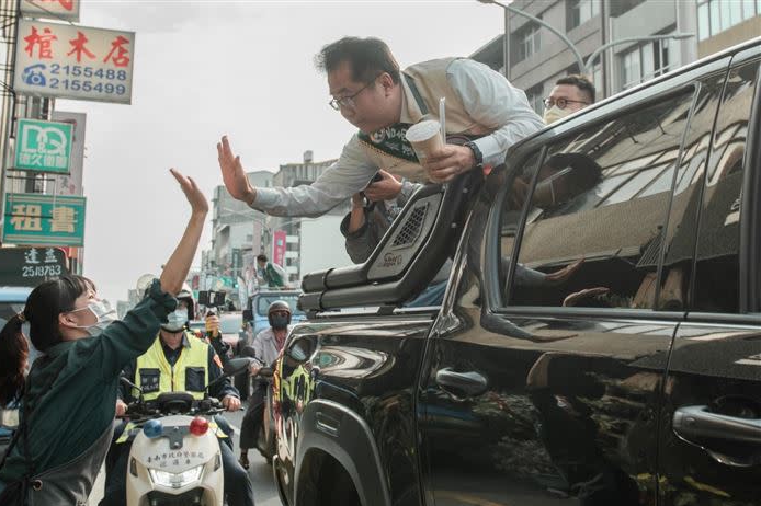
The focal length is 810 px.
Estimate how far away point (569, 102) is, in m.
4.24
